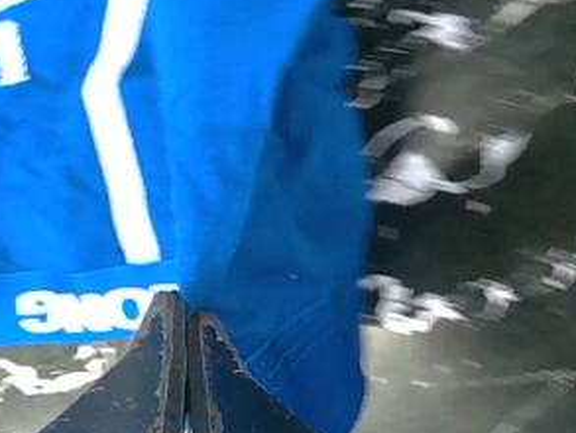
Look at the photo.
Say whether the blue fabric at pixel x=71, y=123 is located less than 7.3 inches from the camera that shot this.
no

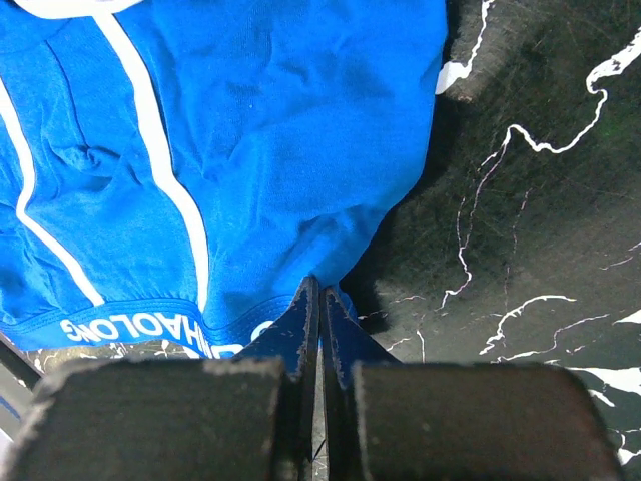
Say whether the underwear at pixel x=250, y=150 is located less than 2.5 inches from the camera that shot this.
no

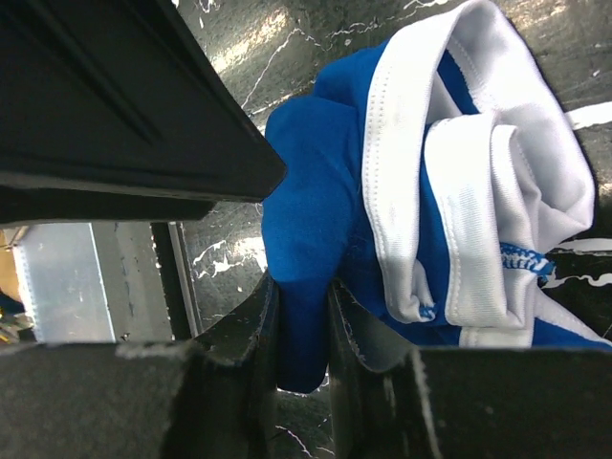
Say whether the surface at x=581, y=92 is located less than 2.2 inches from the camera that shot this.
no

